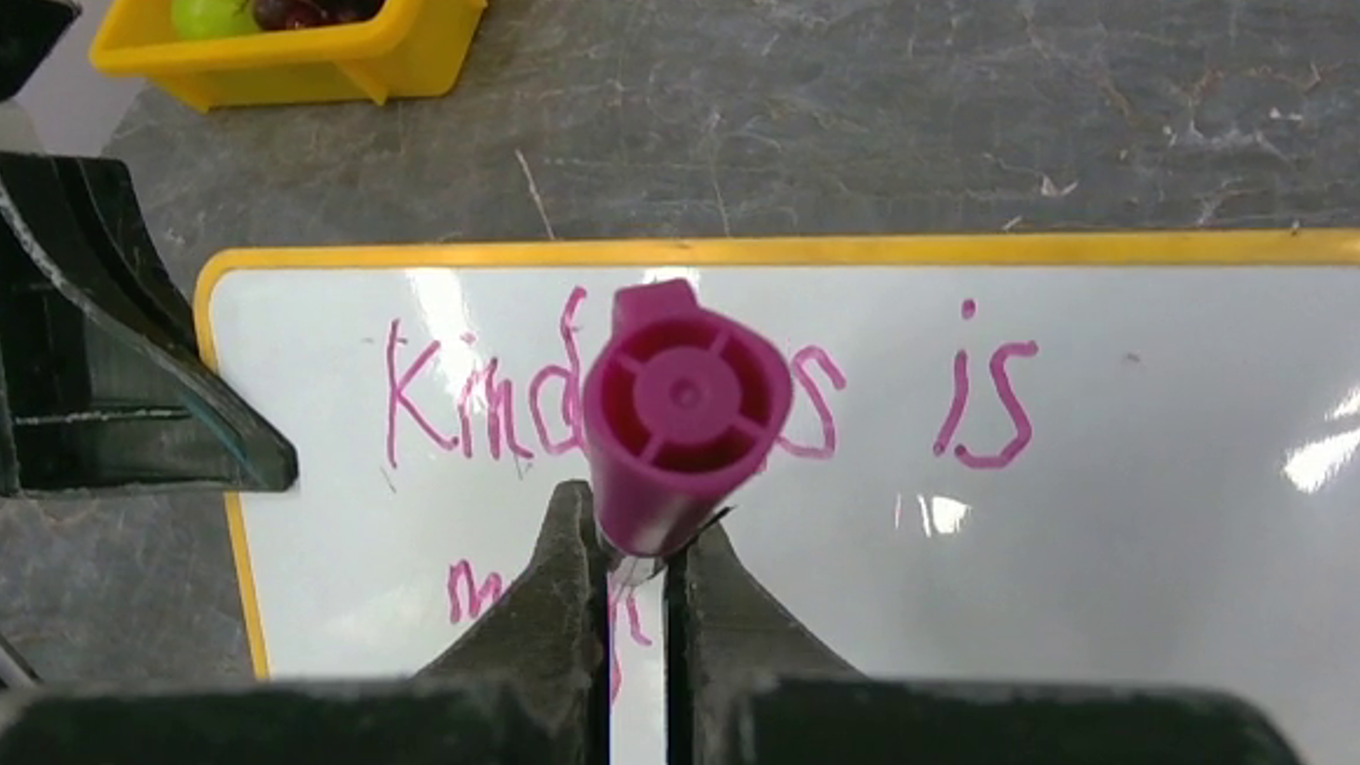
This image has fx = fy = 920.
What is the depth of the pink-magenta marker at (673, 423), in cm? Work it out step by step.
True size ≈ 1.3 cm
Endpoints: (584, 392), (765, 455)
Apparent size = √((765 - 584)² + (455 - 392)²) = 192 px
Depth = focal length · true size / apparent size = 920 · 1.3 / 192 = 6.2 cm
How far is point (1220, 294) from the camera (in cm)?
15.4
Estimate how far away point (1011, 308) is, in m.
0.170
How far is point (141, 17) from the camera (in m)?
0.538
